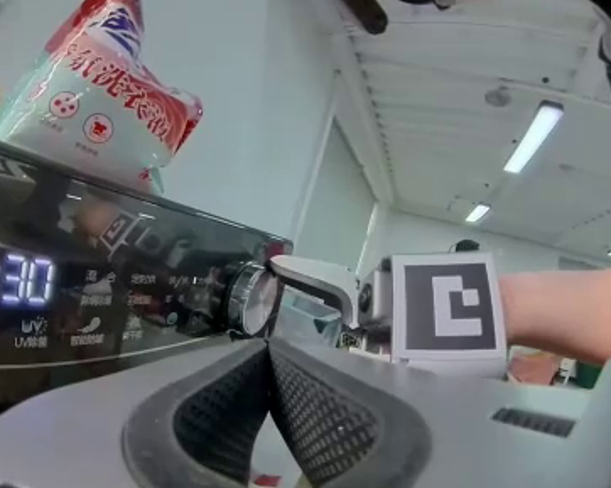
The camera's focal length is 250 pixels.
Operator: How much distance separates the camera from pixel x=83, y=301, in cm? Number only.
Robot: 9.4
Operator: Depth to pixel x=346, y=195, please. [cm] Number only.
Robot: 341.8
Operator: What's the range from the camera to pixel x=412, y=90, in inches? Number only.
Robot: 85.5
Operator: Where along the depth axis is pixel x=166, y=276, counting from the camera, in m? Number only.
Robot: 0.141
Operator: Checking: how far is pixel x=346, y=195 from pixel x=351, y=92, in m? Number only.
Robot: 1.465
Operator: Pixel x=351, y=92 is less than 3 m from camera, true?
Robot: Yes
